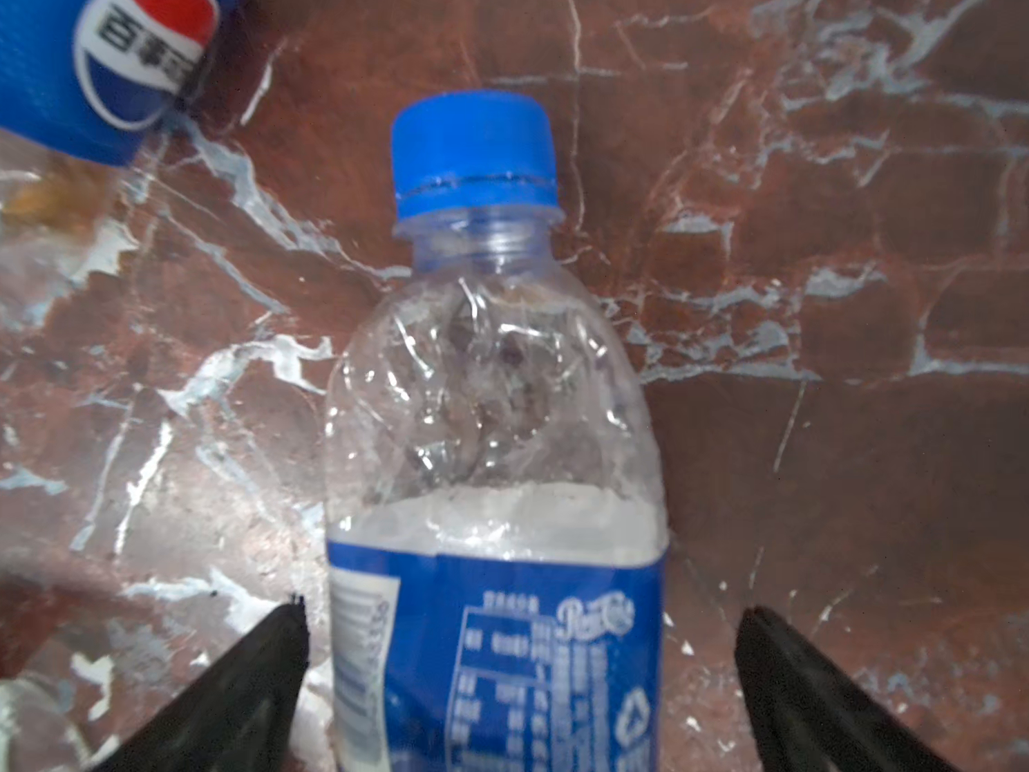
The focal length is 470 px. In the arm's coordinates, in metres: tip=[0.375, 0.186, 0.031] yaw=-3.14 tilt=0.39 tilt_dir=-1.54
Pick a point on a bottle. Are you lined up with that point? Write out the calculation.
Bottle: pixel (521, 652)
Spot straight below the gripper: (510, 628)
Gap right in the picture: about 0.002 m
Gap up in the picture: about 0.010 m, ignoring height (the point only appears below the landing spot because of the viewpoint)
Picture right, in the arm's axes = (cos(yaw), sin(yaw)) = (cos(-3.14), sin(-3.14)) = (-1.000, -0.002)
Picture up, in the arm's axes = (-sin(yaw), cos(yaw)) = (0.002, -1.000)
Move = gap right * picture right + gap up * picture up = 0.002 * (-1.000, -0.002) + 0.010 * (0.002, -1.000) = (-0.002, -0.010) m
Target = tip + move = (0.375, 0.186) + (-0.002, -0.010) = (0.373, 0.176) m
Length of the move = sqrt((-0.002)^2 + (-0.010)^2) = 0.010 m
Lined up (within 0.02 m)? 0.010 < 0.02, so yes
